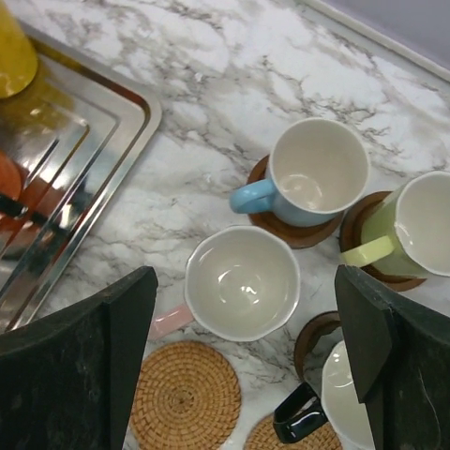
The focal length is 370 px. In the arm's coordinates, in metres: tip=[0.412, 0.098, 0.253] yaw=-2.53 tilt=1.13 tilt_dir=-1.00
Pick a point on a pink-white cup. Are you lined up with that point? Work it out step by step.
Pink-white cup: at (243, 271)
Where the gripper would land if lowered straight down: (232, 296)
Error right in the image ≈ 0.008 m
Error up in the image ≈ 0.020 m
Image right, in the arm's axes = (cos(yaw), sin(yaw)) = (cos(-2.53), sin(-2.53)) = (-0.819, -0.574)
Image up, in the arm's axes = (-sin(yaw), cos(yaw)) = (0.574, -0.819)
Move = error right * image right + error up * image up = 0.008 * (-0.819, -0.574) + 0.020 * (0.574, -0.819) = (0.005, -0.021) m
Goal = tip + move = (0.412, 0.098) + (0.005, -0.021) = (0.417, 0.077) m
Distance to move = sqrt(0.005^2 + (-0.021)^2) = 0.022 m
Lined up (within 0.02 m)? 0.022 >= 0.02, so no
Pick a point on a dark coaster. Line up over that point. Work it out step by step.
Dark coaster: at (359, 213)
Where the gripper would land if lowered straight down: (232, 296)
Error right in the image ≈ 0.137 m
Error up in the image ≈ 0.093 m
Image right, in the arm's axes = (cos(yaw), sin(yaw)) = (cos(-2.53), sin(-2.53)) = (-0.819, -0.574)
Image up, in the arm's axes = (-sin(yaw), cos(yaw)) = (0.574, -0.819)
Move = error right * image right + error up * image up = 0.137 * (-0.819, -0.574) + 0.093 * (0.574, -0.819) = (-0.059, -0.155) m
Goal = tip + move = (0.412, 0.098) + (-0.059, -0.155) = (0.353, -0.057) m
Distance to move = sqrt((-0.059)^2 + (-0.155)^2) = 0.166 m
Already lined up (within 0.02 m)? 0.166 >= 0.02, so no
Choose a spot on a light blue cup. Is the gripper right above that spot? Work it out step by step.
Light blue cup: at (318, 166)
Where the gripper would land if lowered straight down: (232, 296)
Error right in the image ≈ 0.082 m
Error up in the image ≈ 0.128 m
Image right, in the arm's axes = (cos(yaw), sin(yaw)) = (cos(-2.53), sin(-2.53)) = (-0.819, -0.574)
Image up, in the arm's axes = (-sin(yaw), cos(yaw)) = (0.574, -0.819)
Move = error right * image right + error up * image up = 0.082 * (-0.819, -0.574) + 0.128 * (0.574, -0.819) = (0.006, -0.152) m
Goal = tip + move = (0.412, 0.098) + (0.006, -0.152) = (0.418, -0.054) m
Distance to move = sqrt(0.006^2 + (-0.152)^2) = 0.152 m
Lined up (within 0.02 m)? 0.152 >= 0.02, so no
